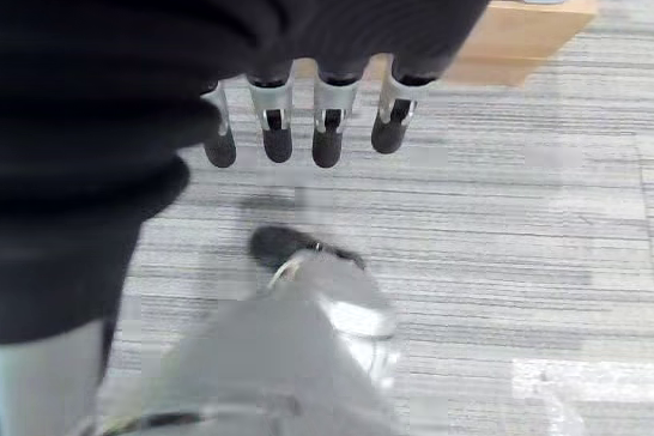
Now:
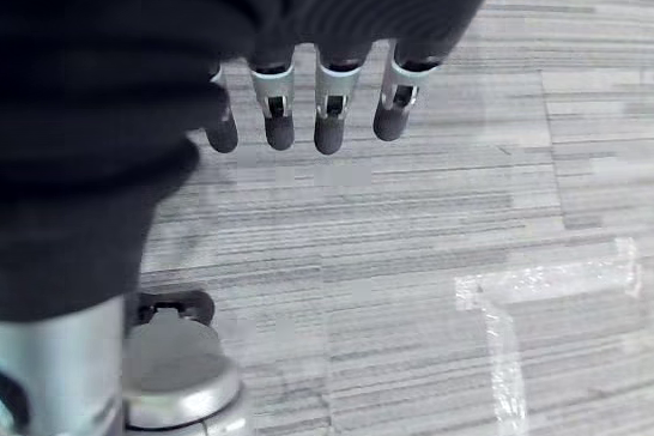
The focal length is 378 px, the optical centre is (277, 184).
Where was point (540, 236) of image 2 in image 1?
[627, 325]
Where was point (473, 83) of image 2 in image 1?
[549, 142]
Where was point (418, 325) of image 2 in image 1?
[462, 405]
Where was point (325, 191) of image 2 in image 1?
[368, 241]
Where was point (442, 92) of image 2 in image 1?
[511, 150]
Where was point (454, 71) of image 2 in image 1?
[528, 129]
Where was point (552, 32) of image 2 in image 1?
[652, 92]
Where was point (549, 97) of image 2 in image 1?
[645, 164]
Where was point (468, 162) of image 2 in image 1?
[538, 228]
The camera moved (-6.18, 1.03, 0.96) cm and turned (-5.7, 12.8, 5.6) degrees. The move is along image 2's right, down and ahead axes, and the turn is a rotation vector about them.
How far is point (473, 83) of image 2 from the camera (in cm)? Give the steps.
Same point in image 1: (549, 142)
Lens distortion: small
Corrected for the turn = (549, 142) rotated by (5.7, -12.8, -5.6) degrees = (434, 91)
Disparity in x = 434 - 473 = -39 px
Pixels from centre = 434 - 277 = 157 px
Depth = (focal length * move right - pixels from centre * move ahead) / disparity = (378 * (-6.18) - 157 * 0.96) / (-39) = (-2336.04 - 150.72) / (-39) = -2486.76 / (-39) = 63.8 cm
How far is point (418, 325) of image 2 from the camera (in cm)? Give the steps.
Same point in image 1: (462, 405)
Lens distortion: small
Corrected for the turn = (462, 405) rotated by (5.7, -12.8, -5.6) degrees = (376, 330)
Disparity in x = 376 - 418 = -42 px
Pixels from centre = 376 - 277 = 99 px
Depth = (focal length * move right - pixels from centre * move ahead) / disparity = (378 * (-6.18) - 99 * 0.96) / (-42) = (-2336.04 - 95.04) / (-42) = -2431.08 / (-42) = 57.9 cm
